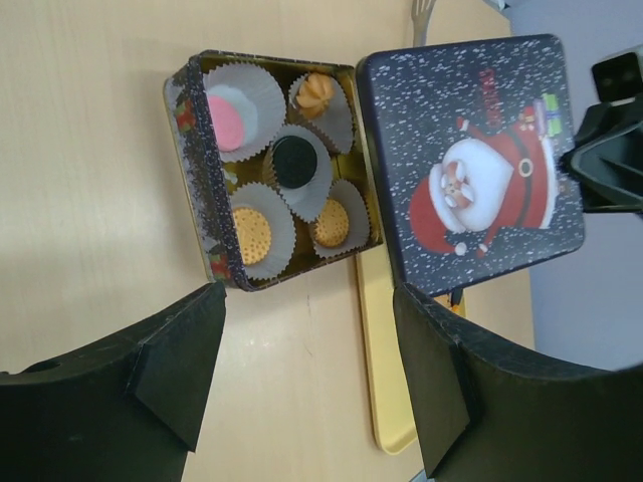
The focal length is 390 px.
From the Santa lid at 472,171 to the tin at 196,162 it is 0.20 metres.
The camera's distance to the tin at 196,162 comes out to 0.28 metres.
The segment joining the spot at 404,250 and the spot at 488,88 has a length of 0.13 metres.
In this photo, of the Santa lid at 472,171 and the spot at 281,271, the one closer to the camera is the Santa lid at 472,171.
Measured from the camera, the closer of the spot at 368,348 and the spot at 404,250 is the spot at 404,250.
